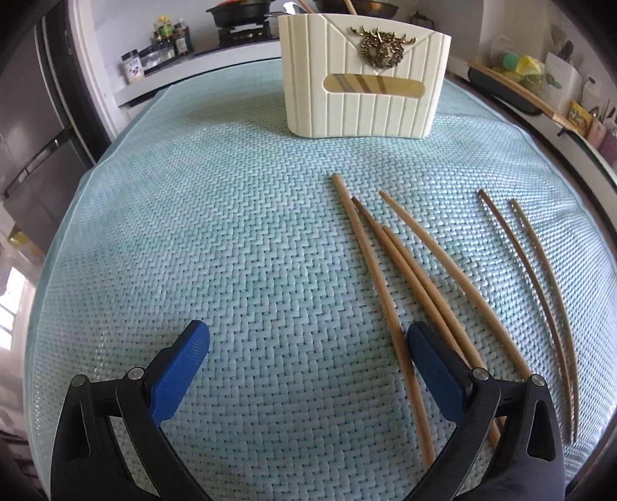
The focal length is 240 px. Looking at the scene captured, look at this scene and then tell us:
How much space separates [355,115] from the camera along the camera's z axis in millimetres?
194

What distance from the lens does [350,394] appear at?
0.10 metres

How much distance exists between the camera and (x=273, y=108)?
26.7 cm

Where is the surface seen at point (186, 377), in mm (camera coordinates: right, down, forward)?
(-51, 52, 83)

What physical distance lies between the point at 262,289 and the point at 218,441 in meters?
0.09

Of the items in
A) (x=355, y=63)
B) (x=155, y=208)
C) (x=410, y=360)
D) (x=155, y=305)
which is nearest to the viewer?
(x=410, y=360)

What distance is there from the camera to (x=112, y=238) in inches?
6.28

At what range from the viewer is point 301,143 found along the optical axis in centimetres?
21.3

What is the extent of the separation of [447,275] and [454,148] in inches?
7.04

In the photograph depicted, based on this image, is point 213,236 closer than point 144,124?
Yes

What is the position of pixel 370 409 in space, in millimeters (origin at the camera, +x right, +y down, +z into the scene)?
(30, 72, 92)

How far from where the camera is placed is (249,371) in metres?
0.10

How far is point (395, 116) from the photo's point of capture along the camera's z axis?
194 millimetres

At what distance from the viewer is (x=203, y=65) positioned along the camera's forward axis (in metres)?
0.44

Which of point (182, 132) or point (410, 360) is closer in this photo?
point (410, 360)

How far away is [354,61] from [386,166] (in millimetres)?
98
